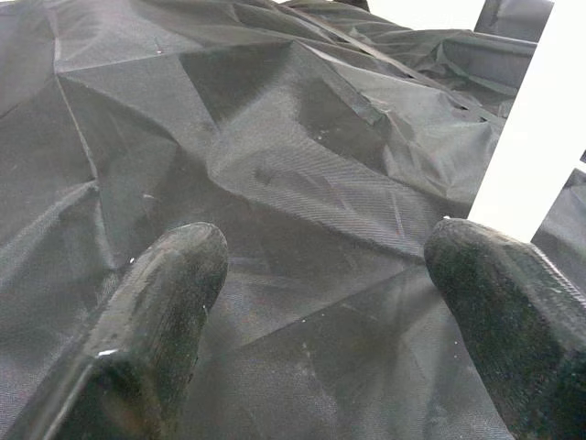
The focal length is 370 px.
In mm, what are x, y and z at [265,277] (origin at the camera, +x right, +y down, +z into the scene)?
(-12, 20, 129)

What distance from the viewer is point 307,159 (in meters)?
0.167

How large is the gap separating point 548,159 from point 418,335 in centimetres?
6.4

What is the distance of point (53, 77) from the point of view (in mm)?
184

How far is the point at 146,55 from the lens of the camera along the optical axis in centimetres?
19.7

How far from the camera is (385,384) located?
0.109m

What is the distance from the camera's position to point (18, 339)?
10.5cm

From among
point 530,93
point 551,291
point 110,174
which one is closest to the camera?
point 551,291

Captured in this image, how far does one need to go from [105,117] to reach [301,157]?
91 mm

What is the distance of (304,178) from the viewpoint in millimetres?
159

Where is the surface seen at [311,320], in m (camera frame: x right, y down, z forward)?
(0.004, 0.033, 0.121)

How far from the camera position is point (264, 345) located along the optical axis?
0.372ft

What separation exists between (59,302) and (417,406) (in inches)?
4.35

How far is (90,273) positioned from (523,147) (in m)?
0.138

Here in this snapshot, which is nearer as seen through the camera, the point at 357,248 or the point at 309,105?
the point at 357,248

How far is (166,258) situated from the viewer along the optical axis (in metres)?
0.075

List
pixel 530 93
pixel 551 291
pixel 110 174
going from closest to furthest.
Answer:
pixel 551 291, pixel 530 93, pixel 110 174

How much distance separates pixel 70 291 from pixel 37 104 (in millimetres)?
108

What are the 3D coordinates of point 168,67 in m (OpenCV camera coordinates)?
(-0.067, -0.078, 0.194)

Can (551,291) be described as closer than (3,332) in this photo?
Yes

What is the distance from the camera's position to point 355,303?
12.5cm

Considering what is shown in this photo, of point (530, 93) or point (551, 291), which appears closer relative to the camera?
point (551, 291)

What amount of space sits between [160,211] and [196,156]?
0.102ft
